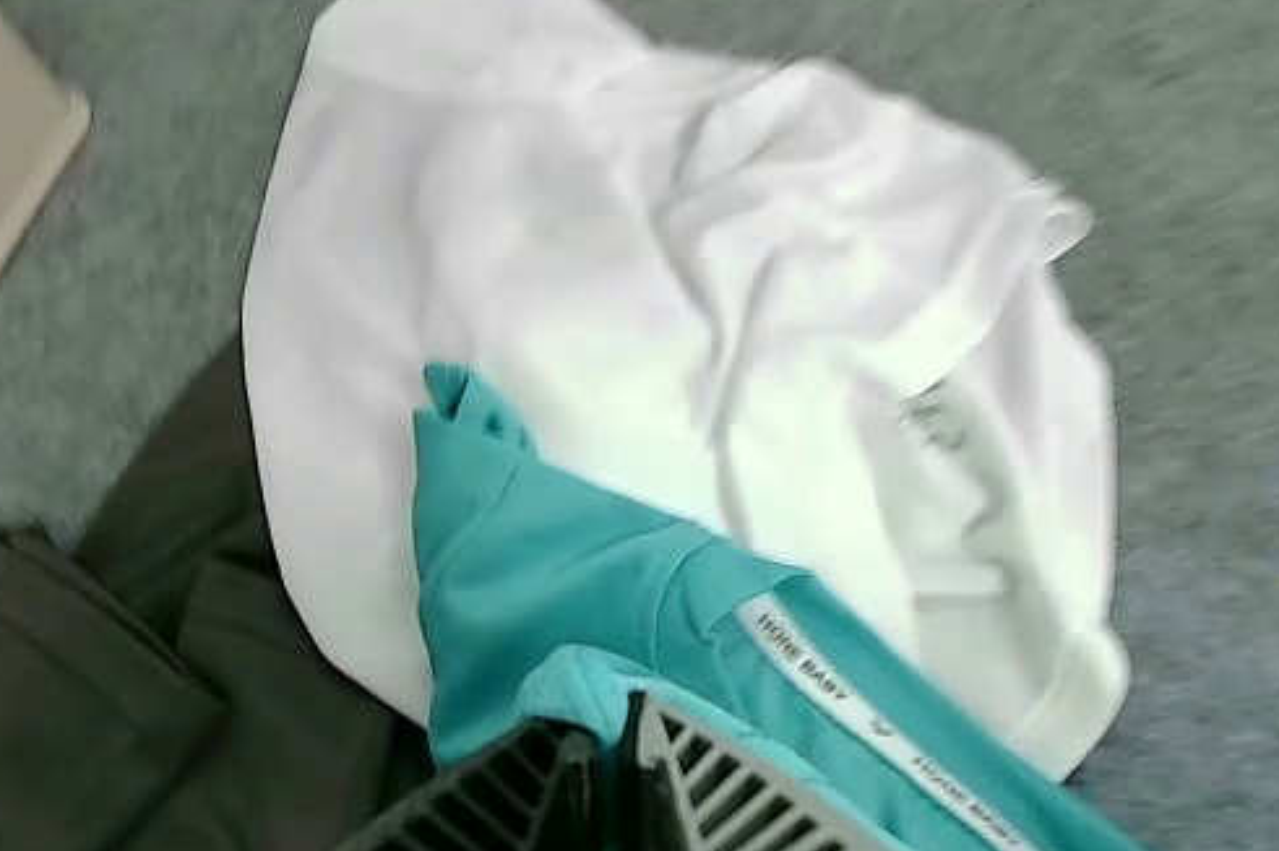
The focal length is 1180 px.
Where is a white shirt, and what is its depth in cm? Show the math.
Pixel: (759, 300)
Endpoints: (244, 304), (1106, 378)
Apparent span = √((1106 − 244)² + (378 − 304)²) = 865 px
True span ≈ 23.6 cm
Distance = focal length × true span / apparent span = 1180 × 23.6 / 865 = 32.2 cm
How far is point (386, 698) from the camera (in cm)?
28.7
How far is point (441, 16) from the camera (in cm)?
36.9
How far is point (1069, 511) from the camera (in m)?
0.30
